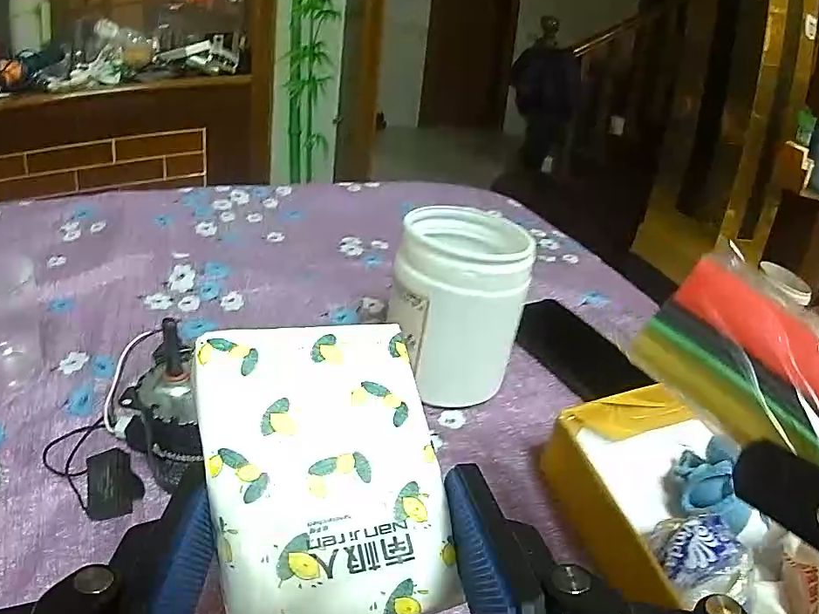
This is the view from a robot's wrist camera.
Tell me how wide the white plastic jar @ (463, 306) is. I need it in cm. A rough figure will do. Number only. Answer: 7
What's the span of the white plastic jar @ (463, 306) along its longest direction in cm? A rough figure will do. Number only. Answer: 12
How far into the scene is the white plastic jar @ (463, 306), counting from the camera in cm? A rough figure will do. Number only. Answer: 27
